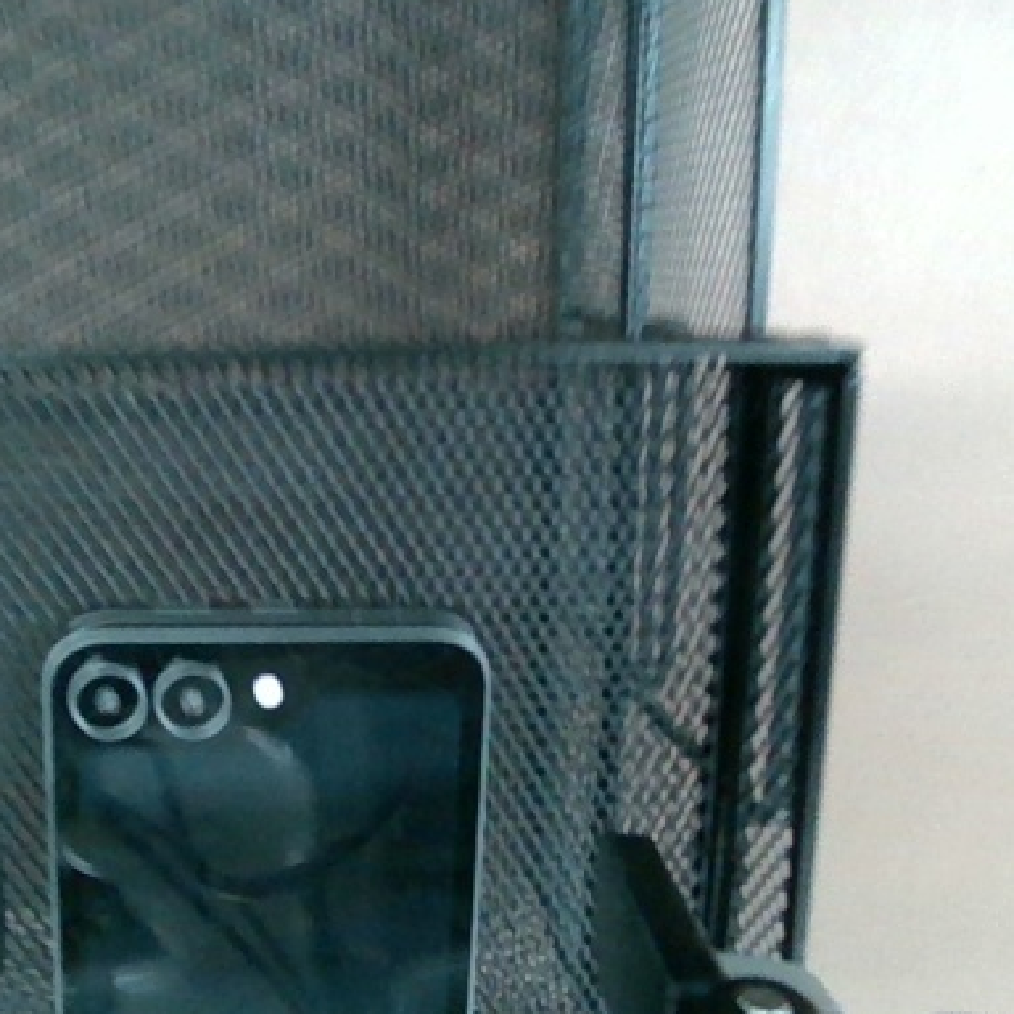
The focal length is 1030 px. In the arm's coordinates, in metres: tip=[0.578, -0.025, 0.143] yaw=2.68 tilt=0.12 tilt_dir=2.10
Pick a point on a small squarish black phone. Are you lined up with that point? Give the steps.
Small squarish black phone: pixel (265, 867)
Spot straight below the gripper: (306, 830)
Offset right in the picture ≈ -0.007 m
Offset up in the picture ≈ -0.007 m
Picture right, in the arm's axes = (cos(yaw), sin(yaw)) = (cos(2.68), sin(2.68)) = (-0.895, 0.445)
Picture up, in the arm's axes = (-sin(yaw), cos(yaw)) = (-0.445, -0.895)
Move = offset right · picture right + offset up · picture up = -0.007 · (-0.895, 0.445) + (-0.007) · (-0.445, -0.895) = (0.009, 0.003) m
New position = tip + move = (0.578, -0.025) + (0.009, 0.003) = (0.587, -0.022) m
Length of the move = √(0.009² + 0.003²) = 0.009 m
Lined up (within 0.02 m)? 0.009 < 0.02, so yes
